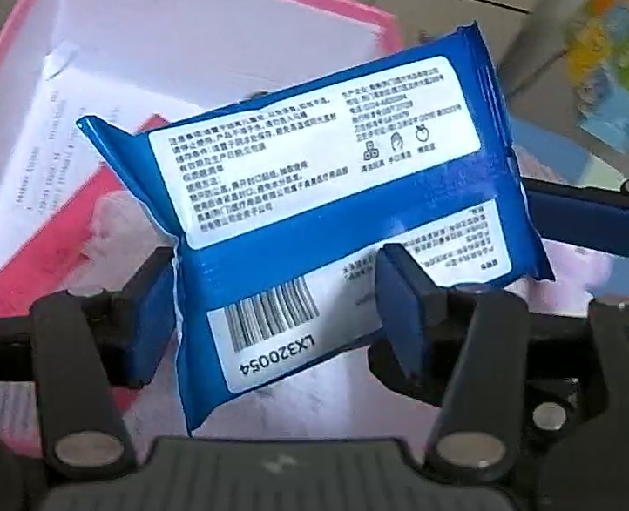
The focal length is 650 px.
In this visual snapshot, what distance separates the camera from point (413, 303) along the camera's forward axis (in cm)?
12.0

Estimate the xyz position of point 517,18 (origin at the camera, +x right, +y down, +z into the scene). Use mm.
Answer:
(418, -462, 1207)

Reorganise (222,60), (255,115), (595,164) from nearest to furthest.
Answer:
(255,115) < (222,60) < (595,164)

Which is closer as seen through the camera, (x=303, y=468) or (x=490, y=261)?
(x=303, y=468)

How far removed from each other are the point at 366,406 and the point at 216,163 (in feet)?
0.670

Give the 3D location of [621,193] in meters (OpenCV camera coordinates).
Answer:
(0.093, -0.015, 0.181)

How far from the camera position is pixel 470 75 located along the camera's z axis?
17.8cm

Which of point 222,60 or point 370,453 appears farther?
point 222,60

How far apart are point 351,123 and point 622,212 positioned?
86 mm

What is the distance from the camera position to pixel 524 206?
184 millimetres

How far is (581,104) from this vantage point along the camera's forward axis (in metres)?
0.905

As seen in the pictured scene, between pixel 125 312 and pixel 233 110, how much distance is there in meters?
0.058

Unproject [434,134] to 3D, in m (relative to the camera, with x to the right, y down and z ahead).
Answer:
(0.032, -0.032, 0.170)

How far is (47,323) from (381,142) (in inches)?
3.87

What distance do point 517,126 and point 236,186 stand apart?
51.2 centimetres

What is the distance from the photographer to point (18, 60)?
0.940 feet

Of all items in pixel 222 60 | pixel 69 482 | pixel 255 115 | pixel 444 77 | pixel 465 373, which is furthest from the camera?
pixel 222 60

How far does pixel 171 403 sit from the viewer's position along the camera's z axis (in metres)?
0.294

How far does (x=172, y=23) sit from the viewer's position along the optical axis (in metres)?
0.369

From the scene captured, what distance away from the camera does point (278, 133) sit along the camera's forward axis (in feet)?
0.489

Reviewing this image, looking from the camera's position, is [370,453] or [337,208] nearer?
[370,453]

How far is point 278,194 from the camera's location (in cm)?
14.9

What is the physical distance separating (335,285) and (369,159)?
0.106 feet
